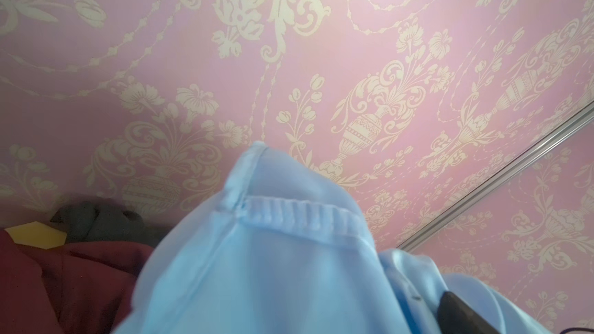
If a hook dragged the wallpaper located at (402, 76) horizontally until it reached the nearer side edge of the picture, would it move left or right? Right
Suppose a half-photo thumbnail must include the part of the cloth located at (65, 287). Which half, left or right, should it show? Left
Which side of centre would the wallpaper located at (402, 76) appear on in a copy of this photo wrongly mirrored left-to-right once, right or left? Left
